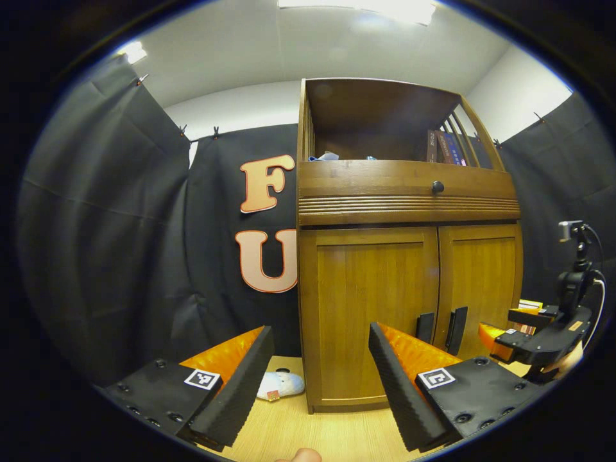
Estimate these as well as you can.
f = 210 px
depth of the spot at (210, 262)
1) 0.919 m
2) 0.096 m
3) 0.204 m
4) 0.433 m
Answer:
1
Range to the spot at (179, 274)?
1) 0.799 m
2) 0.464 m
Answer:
1
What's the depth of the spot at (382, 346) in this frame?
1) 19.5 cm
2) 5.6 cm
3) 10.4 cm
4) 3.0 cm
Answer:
3
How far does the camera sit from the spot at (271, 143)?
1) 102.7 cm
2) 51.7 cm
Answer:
1
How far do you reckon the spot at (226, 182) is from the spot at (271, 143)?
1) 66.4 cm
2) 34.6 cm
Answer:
2
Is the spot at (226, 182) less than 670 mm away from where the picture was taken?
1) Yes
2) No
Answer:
2
